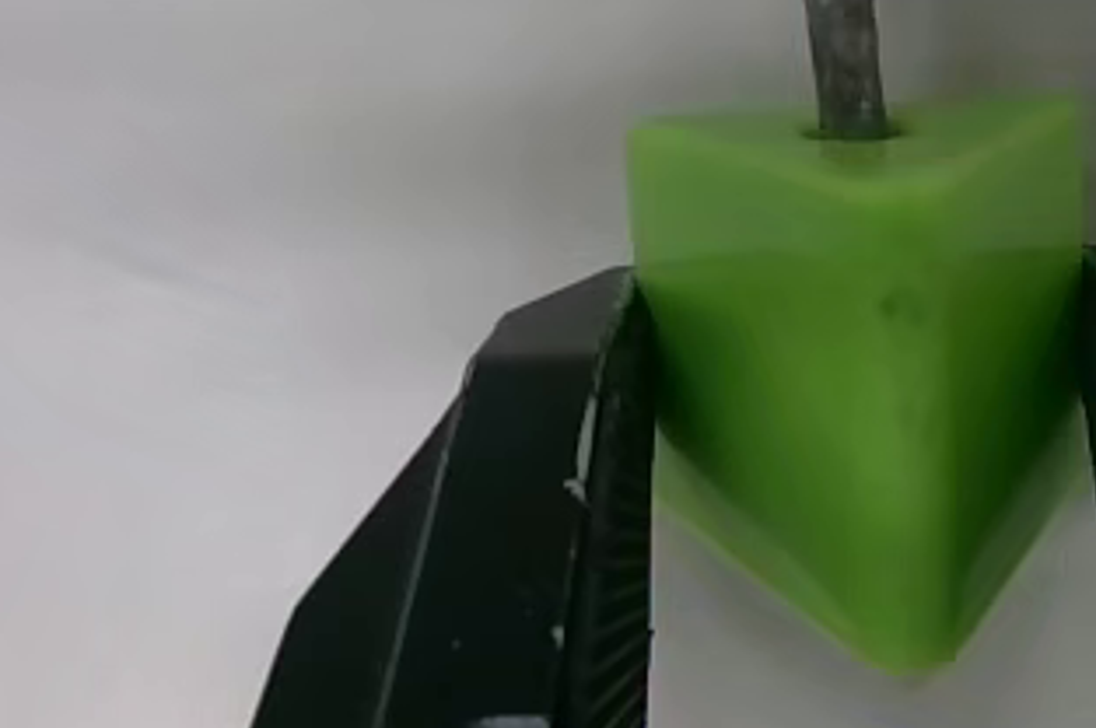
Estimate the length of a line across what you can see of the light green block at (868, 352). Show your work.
Actual size ≈ 3.2 cm
Edges: (858, 144), (885, 665)
Apparent size = √((885 - 858)² + (665 - 144)²) = 522 px
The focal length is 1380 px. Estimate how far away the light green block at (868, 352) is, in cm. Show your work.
Depth = focal length × actual size / apparent size = 1380 × 3.2 / 522 = 8.5 cm
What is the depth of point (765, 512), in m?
0.088
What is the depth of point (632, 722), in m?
0.073
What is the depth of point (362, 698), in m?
0.060
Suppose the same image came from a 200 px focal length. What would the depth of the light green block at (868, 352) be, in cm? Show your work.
Depth = focal length × actual size / apparent size = 200 × 3.2 / 522 = 1.2 cm
